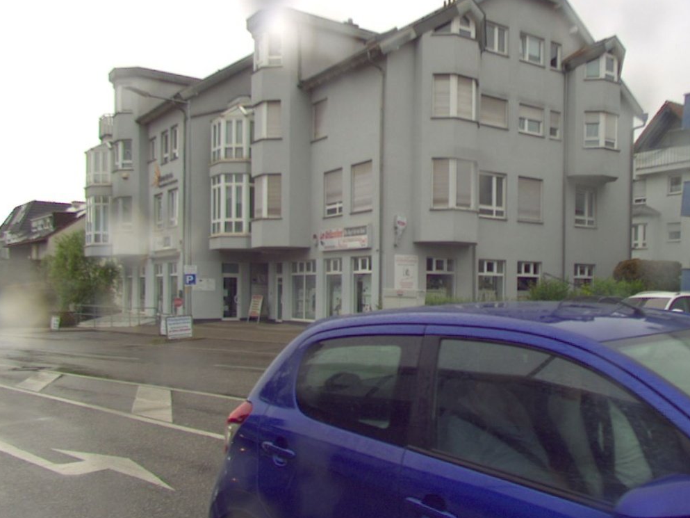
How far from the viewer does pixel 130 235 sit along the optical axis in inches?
1391

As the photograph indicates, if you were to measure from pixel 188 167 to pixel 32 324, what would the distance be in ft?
57.8

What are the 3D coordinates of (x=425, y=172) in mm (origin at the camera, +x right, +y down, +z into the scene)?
(2778, -2851, 23510)

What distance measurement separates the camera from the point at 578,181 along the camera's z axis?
2846 cm

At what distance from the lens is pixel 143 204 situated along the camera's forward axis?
3547 cm

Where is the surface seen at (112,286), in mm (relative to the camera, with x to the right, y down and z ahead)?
(-14469, 1761, 45225)

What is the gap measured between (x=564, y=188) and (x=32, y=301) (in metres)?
36.2

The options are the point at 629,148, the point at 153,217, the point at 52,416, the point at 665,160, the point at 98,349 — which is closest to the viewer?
the point at 52,416

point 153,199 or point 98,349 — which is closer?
point 98,349

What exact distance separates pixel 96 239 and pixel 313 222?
55.4 feet

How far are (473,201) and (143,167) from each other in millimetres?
18530

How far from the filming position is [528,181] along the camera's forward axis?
2712 cm

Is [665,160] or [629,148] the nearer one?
[629,148]

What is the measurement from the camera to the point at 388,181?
23428 mm

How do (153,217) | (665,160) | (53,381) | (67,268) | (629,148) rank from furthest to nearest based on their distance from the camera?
(67,268) > (665,160) > (153,217) > (629,148) > (53,381)

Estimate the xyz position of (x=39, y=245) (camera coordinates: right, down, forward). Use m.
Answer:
(-25.90, -1.04, 62.25)

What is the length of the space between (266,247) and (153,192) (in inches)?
390

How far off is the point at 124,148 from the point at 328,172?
46.9ft

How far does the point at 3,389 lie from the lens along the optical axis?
1202 centimetres

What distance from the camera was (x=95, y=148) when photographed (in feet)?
124

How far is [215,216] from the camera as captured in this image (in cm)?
2990

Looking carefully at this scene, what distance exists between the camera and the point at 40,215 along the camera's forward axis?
77313 mm

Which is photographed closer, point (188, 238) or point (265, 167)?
point (265, 167)
